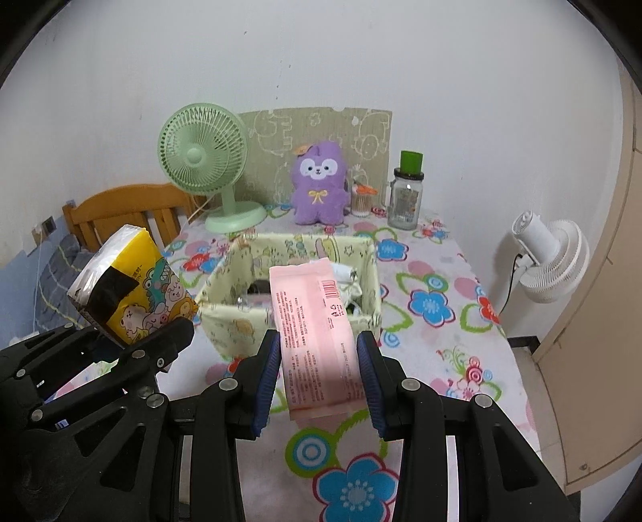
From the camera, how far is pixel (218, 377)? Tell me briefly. Estimated at 271 mm.
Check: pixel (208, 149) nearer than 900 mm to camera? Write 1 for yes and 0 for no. 1
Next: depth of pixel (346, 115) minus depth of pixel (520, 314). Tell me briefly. Just about -346 mm.
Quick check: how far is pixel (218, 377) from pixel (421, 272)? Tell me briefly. It comes to 375 mm.
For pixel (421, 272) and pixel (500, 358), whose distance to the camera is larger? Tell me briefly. Farther: pixel (421, 272)
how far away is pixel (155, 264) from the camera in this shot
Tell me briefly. The camera is 99 mm from pixel (155, 264).
